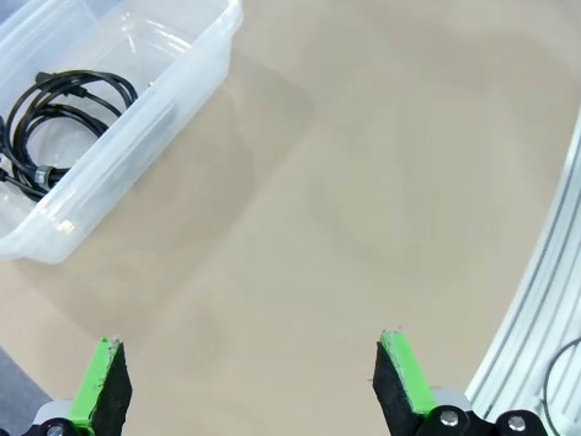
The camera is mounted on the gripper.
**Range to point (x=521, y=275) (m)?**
It's about 0.425 m away.

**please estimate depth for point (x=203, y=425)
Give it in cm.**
Its depth is about 35.9 cm.

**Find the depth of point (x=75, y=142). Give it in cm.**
Maybe 44.0 cm.

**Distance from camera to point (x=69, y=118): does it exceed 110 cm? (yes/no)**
No.

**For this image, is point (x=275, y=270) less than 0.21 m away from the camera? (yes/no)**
No.

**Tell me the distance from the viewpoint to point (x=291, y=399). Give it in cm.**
Roughly 37.3 cm from the viewpoint.

